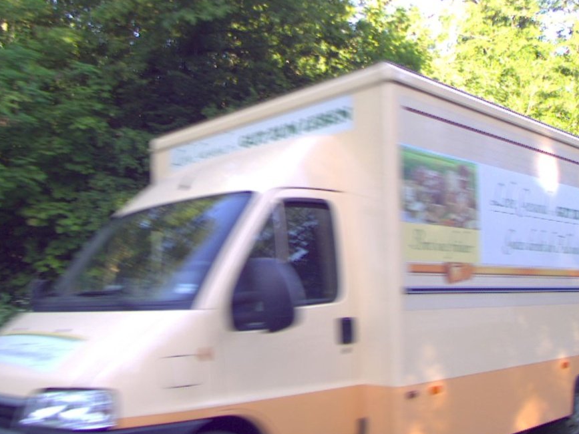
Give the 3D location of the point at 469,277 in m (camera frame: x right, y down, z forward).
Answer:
(1.23, 0.40, 4.68)

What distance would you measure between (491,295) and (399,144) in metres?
1.40

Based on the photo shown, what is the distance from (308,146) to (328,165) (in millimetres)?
186

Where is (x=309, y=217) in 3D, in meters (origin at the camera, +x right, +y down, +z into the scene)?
(0.13, 0.01, 4.68)

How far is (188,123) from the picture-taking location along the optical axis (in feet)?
18.3

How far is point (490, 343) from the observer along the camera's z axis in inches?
191

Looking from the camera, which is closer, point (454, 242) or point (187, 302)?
point (187, 302)

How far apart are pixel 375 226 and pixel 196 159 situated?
1610 millimetres

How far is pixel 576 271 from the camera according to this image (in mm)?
6046

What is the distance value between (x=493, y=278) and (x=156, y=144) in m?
2.96

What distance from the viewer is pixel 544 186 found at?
5694 mm

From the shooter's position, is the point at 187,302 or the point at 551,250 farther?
the point at 551,250

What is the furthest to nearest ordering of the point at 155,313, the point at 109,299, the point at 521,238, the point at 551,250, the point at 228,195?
the point at 551,250, the point at 521,238, the point at 228,195, the point at 109,299, the point at 155,313

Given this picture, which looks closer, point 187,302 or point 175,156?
point 187,302

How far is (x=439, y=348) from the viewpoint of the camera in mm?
4305

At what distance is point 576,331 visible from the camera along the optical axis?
594cm

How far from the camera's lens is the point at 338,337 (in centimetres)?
398

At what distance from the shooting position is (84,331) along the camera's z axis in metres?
3.30

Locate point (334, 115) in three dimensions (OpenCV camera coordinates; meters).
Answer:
(0.29, -0.64, 4.50)

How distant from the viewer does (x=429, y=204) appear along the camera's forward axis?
4384 millimetres

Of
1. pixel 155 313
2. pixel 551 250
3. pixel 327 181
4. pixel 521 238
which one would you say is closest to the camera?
pixel 155 313

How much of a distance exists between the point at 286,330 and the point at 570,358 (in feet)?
10.4

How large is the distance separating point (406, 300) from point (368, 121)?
3.61 ft
